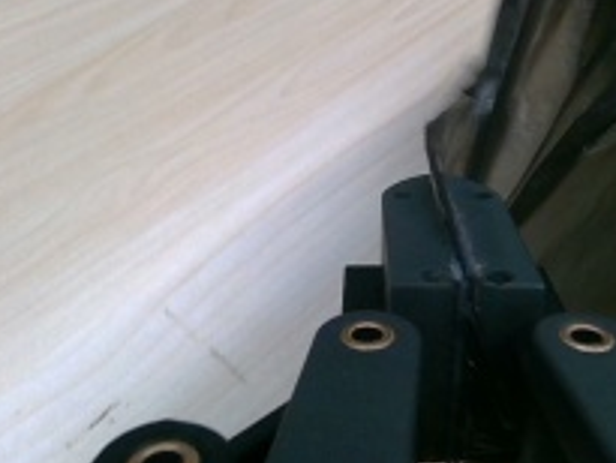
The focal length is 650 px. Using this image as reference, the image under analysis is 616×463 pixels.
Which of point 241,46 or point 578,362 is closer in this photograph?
point 578,362

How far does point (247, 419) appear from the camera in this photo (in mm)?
250

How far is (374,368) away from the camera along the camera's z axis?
6.6cm

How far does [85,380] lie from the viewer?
0.26m

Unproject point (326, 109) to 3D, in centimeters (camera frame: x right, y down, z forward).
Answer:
(1.0, -6.5, 34.5)

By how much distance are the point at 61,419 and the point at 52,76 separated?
0.599 ft

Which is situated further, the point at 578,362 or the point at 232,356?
the point at 232,356

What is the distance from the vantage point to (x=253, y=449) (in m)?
0.07

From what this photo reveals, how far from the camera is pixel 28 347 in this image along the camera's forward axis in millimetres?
262

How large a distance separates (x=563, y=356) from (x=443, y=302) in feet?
0.06

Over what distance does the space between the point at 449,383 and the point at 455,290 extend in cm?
1.1

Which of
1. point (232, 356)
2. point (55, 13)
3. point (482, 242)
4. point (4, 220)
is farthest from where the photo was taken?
point (55, 13)

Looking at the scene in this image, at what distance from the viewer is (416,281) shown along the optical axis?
0.263ft

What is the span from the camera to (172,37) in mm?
371

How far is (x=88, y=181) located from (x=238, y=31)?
0.426 feet

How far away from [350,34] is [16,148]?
0.625 ft

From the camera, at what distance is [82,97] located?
1.114 ft

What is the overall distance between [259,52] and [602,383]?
0.33m

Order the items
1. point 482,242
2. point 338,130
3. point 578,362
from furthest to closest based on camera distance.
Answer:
point 338,130, point 482,242, point 578,362

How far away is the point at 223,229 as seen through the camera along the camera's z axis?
0.30 m

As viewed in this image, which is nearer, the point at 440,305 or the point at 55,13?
the point at 440,305

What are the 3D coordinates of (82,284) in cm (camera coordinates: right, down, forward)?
(-9.0, 2.1, 27.9)

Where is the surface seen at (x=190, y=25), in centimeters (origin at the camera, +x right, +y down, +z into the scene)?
(-6.6, -11.9, 37.8)
